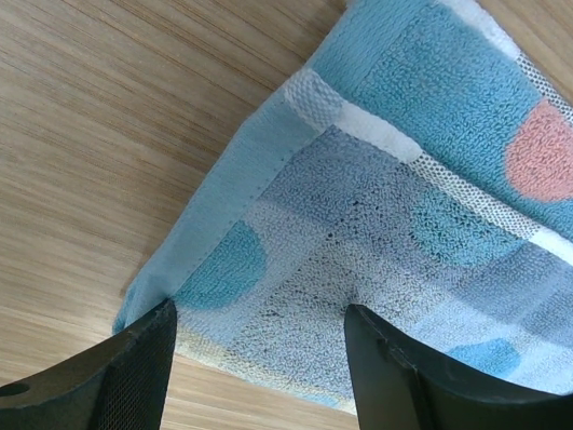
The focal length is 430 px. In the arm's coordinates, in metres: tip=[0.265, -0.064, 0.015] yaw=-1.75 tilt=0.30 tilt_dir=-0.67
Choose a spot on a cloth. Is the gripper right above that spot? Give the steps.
Cloth: pixel (417, 180)
Going straight down, the gripper lands at: (262, 308)
Error right in the image ~ 0.047 m
Error up in the image ~ 0.047 m
Image right, in the arm's axes = (cos(yaw), sin(yaw)) = (cos(-1.75), sin(-1.75)) = (-0.178, -0.984)
Image up, in the arm's axes = (-sin(yaw), cos(yaw)) = (0.984, -0.178)
Move = error right * image right + error up * image up = 0.047 * (-0.178, -0.984) + 0.047 * (0.984, -0.178) = (0.038, -0.055) m
Target = tip + move = (0.265, -0.064) + (0.038, -0.055) = (0.303, -0.119) m
Length of the move = sqrt(0.038**2 + (-0.055)**2) = 0.067 m
Lined up (within 0.02 m)? 0.067 >= 0.02, so no
